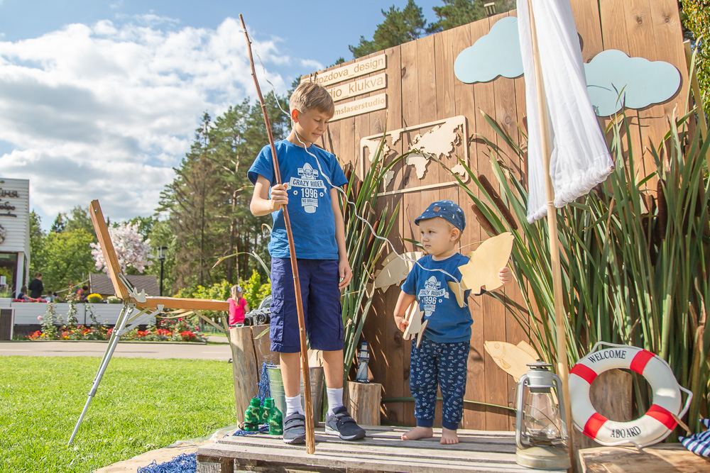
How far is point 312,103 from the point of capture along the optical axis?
1966mm

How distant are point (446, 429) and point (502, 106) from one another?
165 cm

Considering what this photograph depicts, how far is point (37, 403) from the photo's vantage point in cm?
347

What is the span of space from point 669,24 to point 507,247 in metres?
1.37

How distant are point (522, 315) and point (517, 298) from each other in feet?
0.51

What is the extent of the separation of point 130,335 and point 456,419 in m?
12.1

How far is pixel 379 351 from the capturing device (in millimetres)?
2697

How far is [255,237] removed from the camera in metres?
24.4

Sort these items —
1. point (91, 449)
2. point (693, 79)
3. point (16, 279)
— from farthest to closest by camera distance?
point (16, 279)
point (91, 449)
point (693, 79)

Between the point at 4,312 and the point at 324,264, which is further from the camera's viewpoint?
the point at 4,312

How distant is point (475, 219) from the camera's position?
98.0 inches

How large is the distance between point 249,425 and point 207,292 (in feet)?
54.9

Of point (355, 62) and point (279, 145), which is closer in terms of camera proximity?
point (279, 145)

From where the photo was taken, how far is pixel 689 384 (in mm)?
1580

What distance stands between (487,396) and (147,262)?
86.2 ft

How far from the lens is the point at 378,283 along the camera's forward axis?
2.72 meters

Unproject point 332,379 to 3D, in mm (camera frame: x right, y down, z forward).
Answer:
(-94, 606, 1979)

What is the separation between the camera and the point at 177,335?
1223 cm

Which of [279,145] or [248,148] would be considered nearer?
[279,145]

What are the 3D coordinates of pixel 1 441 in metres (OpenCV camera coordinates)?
(-1.82, 1.06, 2.41)

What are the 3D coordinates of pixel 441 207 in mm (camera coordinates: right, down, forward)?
(378, -128, 2055)

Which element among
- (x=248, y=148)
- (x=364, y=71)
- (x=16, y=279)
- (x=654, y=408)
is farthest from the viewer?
(x=248, y=148)

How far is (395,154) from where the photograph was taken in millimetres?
2836
